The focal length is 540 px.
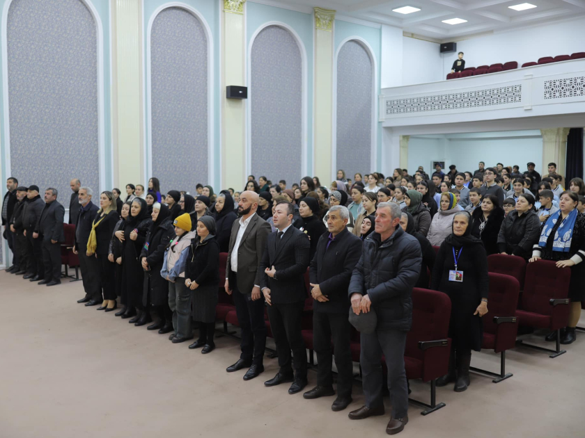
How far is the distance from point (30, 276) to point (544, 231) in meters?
7.32

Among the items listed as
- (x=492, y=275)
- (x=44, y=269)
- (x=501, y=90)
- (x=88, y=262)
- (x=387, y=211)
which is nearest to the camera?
(x=387, y=211)

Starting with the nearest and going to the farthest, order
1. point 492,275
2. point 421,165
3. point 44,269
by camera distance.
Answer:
point 492,275 → point 44,269 → point 421,165

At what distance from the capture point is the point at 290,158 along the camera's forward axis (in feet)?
44.3

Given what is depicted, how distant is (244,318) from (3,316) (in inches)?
135

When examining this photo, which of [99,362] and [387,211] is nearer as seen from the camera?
[387,211]

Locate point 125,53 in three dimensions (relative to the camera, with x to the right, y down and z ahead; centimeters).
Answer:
(-328, -326, 1053)

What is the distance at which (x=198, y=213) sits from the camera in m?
5.58

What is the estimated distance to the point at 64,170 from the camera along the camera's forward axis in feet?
32.8

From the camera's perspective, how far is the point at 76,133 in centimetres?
1019

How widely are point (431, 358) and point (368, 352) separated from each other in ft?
1.61

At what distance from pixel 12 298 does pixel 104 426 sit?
14.4 feet

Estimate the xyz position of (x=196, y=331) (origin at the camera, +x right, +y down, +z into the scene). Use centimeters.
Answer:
(-105, 123, 588)

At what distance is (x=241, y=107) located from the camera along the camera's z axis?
1234cm

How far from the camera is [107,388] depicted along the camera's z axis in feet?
14.0

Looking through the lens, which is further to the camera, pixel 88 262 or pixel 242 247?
pixel 88 262

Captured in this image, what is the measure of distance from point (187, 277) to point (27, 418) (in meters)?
1.82

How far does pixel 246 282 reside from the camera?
14.6 feet

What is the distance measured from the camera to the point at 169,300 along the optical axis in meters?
5.53

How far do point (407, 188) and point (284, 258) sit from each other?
4963 millimetres

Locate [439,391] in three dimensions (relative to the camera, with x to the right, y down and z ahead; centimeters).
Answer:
(112, 131, 414)

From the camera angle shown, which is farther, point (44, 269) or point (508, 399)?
point (44, 269)

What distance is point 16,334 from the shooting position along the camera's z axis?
222 inches
